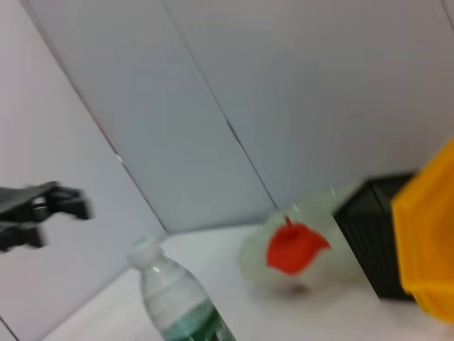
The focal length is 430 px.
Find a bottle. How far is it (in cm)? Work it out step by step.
Position in the image: (181, 302)
Edge pixels: (148, 315), (199, 283)
Size in pixels = √((199 - 148)² + (315 - 283)²) = 60 px
Physical size ≈ 5.8 cm
Depth = focal length · physical size / size in pixels = 430 · 5.8 / 60 = 41.6 cm
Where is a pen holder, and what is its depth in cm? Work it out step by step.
Position in the image: (369, 238)
Edge pixels: (373, 288), (374, 177)
Size in pixels = √((374 - 373)² + (288 - 177)²) = 111 px
Physical size ≈ 11.3 cm
Depth = focal length · physical size / size in pixels = 430 · 11.3 / 111 = 43.8 cm
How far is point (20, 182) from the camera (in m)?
0.93
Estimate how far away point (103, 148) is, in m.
1.06
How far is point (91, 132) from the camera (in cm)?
104.5
